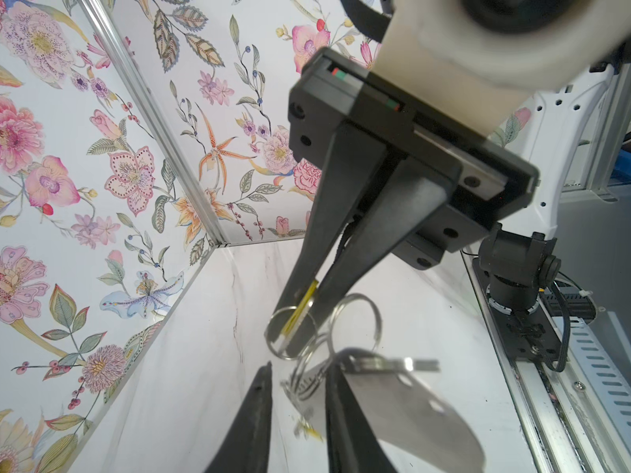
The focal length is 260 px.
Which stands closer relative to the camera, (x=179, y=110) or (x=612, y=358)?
(x=612, y=358)

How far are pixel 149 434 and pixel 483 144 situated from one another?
24.51 inches

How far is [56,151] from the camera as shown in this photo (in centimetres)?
51.3

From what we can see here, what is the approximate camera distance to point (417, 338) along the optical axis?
47.4cm

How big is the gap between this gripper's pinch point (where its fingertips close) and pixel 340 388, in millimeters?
20

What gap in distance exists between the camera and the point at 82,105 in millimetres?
565

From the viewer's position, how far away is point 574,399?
0.360m

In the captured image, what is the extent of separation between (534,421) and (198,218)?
0.904 m

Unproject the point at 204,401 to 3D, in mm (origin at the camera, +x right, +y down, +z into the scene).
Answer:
(-205, 283, 484)

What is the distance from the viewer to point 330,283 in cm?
9.5

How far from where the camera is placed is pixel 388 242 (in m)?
0.095

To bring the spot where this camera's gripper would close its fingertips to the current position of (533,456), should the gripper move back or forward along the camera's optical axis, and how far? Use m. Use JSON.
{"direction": "forward", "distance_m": 0.238}

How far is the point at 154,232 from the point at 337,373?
790 millimetres

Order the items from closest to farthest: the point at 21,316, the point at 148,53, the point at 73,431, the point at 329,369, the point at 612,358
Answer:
1. the point at 329,369
2. the point at 612,358
3. the point at 21,316
4. the point at 73,431
5. the point at 148,53

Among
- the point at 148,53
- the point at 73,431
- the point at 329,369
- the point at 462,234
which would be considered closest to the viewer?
the point at 329,369

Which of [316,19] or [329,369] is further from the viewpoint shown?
[316,19]

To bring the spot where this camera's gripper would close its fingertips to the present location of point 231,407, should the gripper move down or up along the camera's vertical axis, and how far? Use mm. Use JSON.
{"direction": "down", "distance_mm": 230}

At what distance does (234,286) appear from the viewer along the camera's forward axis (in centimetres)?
70.8

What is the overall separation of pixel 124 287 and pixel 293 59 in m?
0.654

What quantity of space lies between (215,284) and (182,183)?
0.332 metres

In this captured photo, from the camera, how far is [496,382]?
1.300ft

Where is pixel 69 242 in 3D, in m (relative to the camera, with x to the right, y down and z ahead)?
(-0.521, 0.011, 0.528)

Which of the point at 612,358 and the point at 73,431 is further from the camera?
the point at 73,431

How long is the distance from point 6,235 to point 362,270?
662mm

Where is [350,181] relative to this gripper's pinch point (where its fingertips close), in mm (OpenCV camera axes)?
(19, -67, 2)

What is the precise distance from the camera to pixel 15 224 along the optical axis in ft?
1.475

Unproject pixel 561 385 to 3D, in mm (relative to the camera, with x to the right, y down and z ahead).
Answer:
(322, 183, 376)
